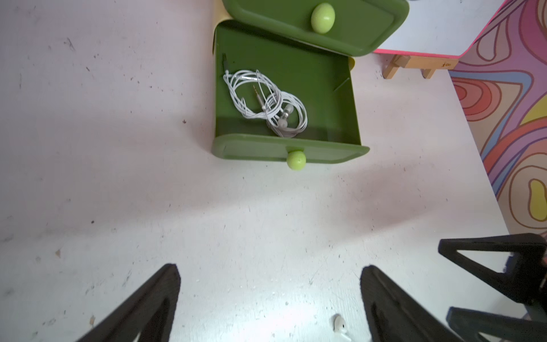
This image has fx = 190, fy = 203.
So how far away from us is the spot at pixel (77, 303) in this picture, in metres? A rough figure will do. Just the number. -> 0.16
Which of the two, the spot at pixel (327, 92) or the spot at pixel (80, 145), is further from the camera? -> spot at pixel (327, 92)
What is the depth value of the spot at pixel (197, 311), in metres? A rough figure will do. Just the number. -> 0.19
